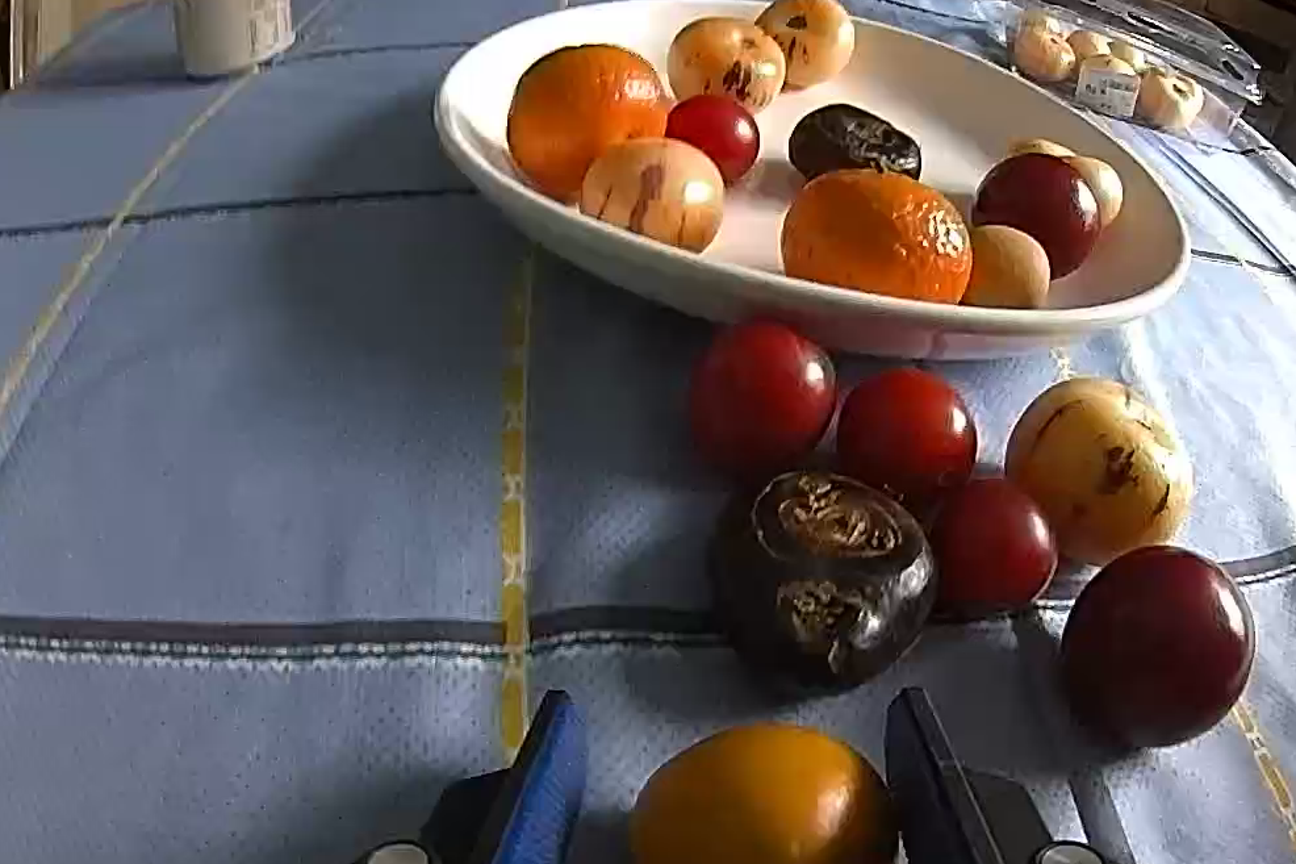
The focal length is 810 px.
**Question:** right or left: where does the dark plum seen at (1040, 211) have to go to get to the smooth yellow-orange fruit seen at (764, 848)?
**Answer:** left

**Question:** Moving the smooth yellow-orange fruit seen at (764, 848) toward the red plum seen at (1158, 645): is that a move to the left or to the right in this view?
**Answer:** right

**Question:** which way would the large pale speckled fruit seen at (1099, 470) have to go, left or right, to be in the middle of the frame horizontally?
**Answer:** left

